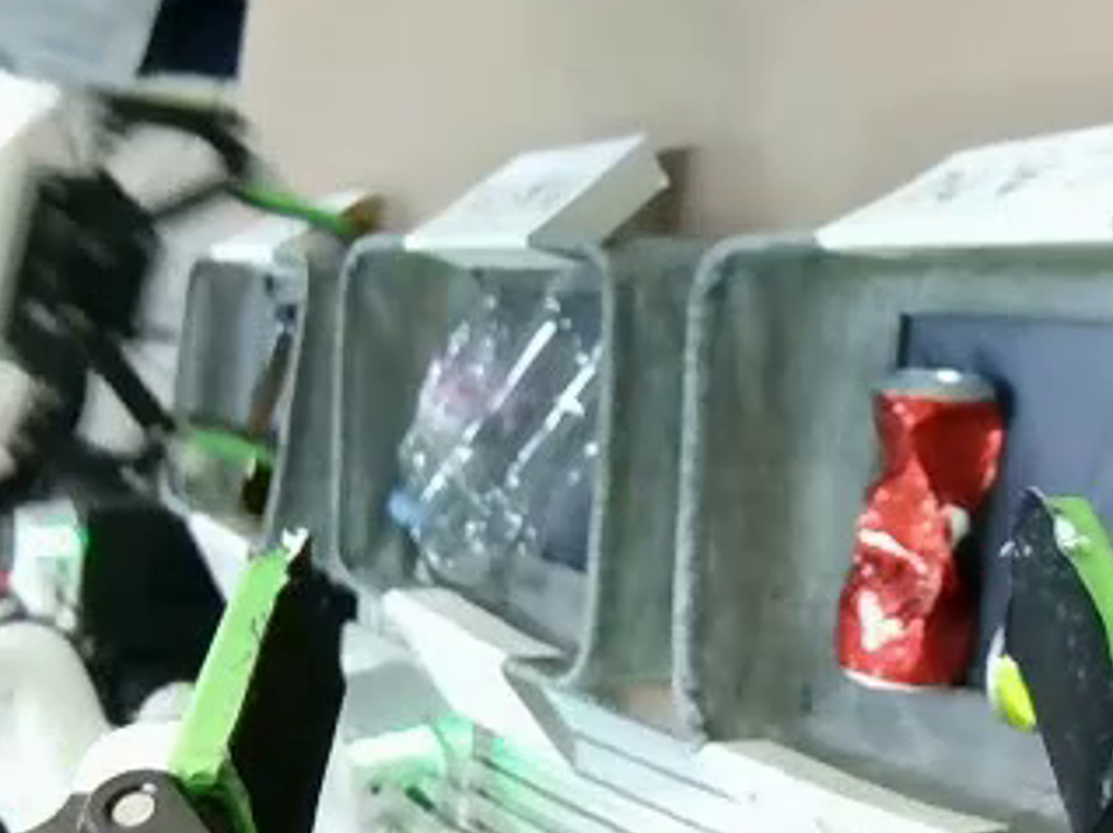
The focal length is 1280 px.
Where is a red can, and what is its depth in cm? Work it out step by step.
Pixel: (915, 537)
Edge pixels: (854, 523), (976, 540)
Span in pixels = sqrt((976 - 854)^2 + (540 - 523)^2) = 123 px
Actual span ≈ 5.1 cm
Distance from the camera = focal length * actual span / span in pixels = 1280 * 5.1 / 123 = 53.1 cm
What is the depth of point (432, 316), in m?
0.826
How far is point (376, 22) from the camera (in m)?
1.021
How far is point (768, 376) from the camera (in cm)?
55.5
